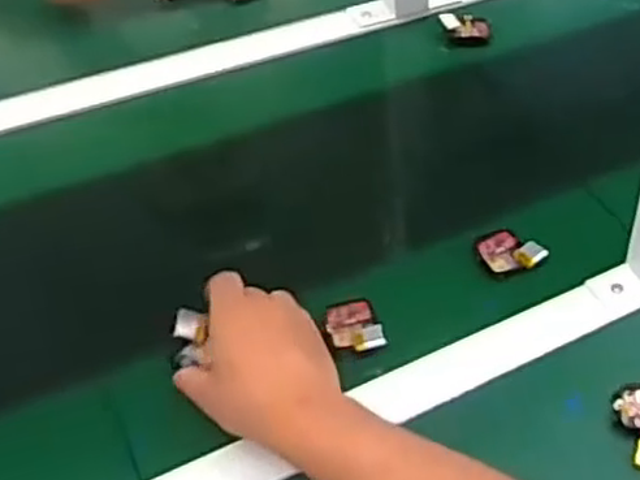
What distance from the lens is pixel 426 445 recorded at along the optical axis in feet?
1.609

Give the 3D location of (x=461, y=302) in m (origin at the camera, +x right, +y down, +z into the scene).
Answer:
(0.107, 0.047, 0.649)

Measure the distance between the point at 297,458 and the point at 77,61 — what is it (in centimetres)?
62.4

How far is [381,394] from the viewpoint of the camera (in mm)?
670

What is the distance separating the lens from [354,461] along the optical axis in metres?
0.489

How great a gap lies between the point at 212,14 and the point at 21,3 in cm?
21.2

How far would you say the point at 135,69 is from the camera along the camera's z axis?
36.34 inches

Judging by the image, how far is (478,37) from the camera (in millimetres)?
874

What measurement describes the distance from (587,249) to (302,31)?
1.334 ft

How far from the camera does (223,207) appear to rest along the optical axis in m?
1.255

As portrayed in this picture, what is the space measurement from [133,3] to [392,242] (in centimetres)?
41.0

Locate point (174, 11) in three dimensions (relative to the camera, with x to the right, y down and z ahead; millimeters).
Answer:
(-145, -244, 1000)

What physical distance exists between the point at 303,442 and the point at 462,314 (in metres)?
0.178

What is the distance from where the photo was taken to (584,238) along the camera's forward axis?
0.663 m

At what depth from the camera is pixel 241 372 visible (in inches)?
21.67

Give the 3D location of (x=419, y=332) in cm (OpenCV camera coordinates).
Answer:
(7.3, 6.7, 62.9)

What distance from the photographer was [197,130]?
4.553ft
